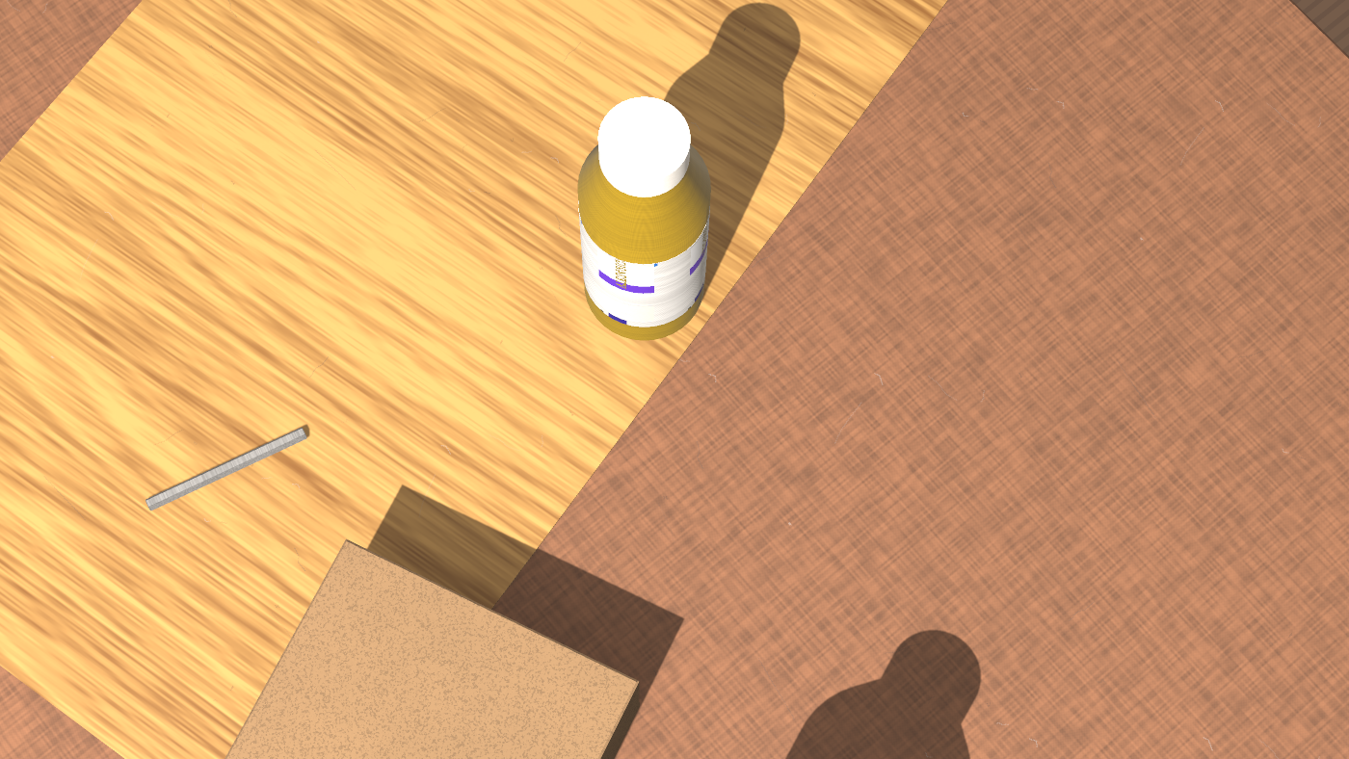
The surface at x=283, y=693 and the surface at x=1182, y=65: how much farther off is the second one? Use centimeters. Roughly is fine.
Looks like 13 cm.
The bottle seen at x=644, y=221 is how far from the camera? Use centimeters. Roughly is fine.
I'd estimate 76 cm.
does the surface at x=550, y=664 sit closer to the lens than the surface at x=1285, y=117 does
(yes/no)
Yes
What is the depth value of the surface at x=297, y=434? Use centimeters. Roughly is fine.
The depth is 84 cm.
